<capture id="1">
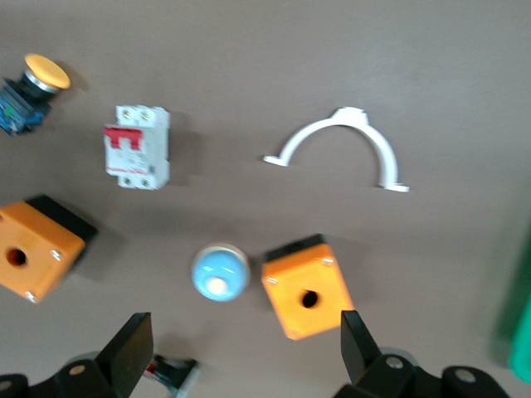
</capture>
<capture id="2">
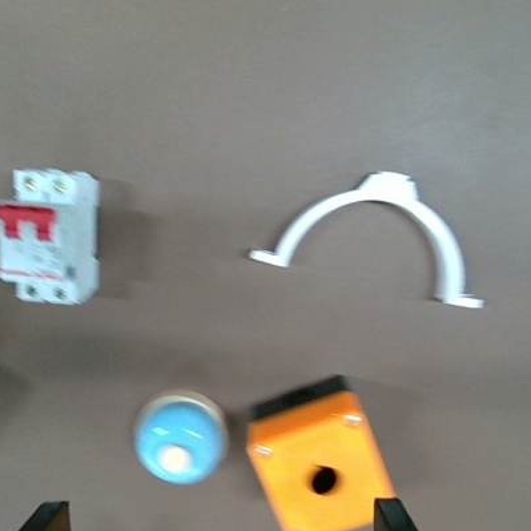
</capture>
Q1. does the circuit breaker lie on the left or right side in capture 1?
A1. left

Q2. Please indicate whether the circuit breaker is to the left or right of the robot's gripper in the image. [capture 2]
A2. left

